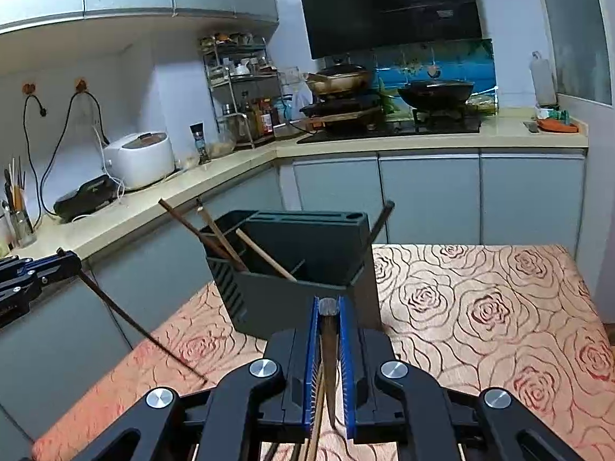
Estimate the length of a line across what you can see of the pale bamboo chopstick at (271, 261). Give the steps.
Real size ≈ 8.3 cm
Edges: (236, 230), (294, 281)
Size in pixels = √((294 - 236)² + (281 - 230)²) = 77 px
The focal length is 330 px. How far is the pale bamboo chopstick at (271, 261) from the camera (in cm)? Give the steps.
Distance from the camera = focal length · real size / size in pixels = 330 · 8.3 / 77 = 35.6 cm
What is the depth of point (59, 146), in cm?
103.8
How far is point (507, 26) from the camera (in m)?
1.16
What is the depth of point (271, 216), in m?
0.41
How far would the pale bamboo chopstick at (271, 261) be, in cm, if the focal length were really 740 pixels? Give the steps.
Distance from the camera = focal length · real size / size in pixels = 740 · 8.3 / 77 = 79.8 cm
